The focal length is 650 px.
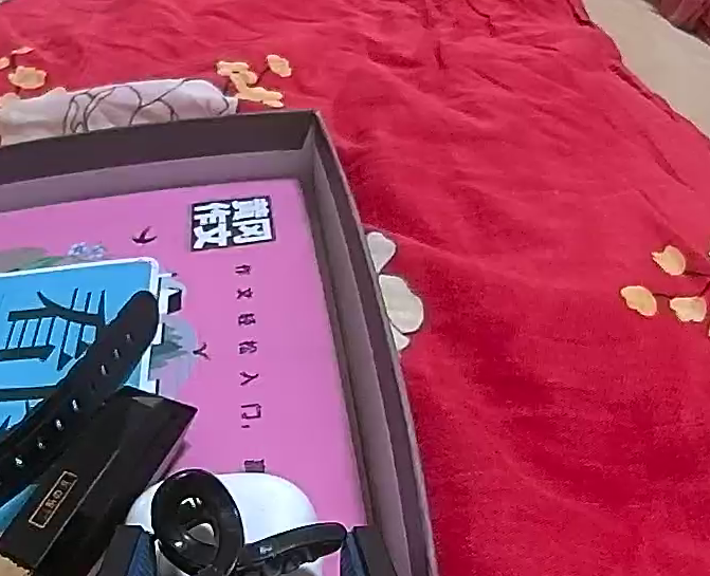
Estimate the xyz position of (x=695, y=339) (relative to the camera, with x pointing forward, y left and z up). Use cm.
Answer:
(21.5, -12.5, -1.5)

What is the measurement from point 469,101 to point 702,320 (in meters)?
0.186

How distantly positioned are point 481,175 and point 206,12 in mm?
289

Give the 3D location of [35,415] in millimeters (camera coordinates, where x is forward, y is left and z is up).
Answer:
(143, 77, -30)

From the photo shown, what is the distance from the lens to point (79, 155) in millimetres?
258

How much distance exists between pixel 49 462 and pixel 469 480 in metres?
0.108

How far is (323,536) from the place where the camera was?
0.374 ft

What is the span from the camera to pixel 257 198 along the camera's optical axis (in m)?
0.262

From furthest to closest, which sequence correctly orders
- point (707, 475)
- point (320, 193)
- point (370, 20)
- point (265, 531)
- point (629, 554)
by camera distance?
point (370, 20) > point (320, 193) > point (707, 475) > point (629, 554) > point (265, 531)

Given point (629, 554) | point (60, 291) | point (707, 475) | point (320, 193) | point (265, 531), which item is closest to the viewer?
point (265, 531)

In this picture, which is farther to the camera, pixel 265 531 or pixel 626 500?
pixel 626 500

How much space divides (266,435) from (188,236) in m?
0.101

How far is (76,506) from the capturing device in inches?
5.00

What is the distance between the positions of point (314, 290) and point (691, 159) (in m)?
0.254

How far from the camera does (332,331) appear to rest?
203mm

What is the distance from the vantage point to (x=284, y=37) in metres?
0.428

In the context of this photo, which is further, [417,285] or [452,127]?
[452,127]

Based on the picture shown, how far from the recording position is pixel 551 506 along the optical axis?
0.165 m

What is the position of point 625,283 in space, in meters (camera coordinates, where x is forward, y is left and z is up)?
(0.236, -0.104, 0.004)

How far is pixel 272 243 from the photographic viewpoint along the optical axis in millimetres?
239

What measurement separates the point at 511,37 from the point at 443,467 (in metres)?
0.373

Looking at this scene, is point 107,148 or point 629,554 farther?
point 107,148

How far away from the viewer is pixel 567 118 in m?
0.352
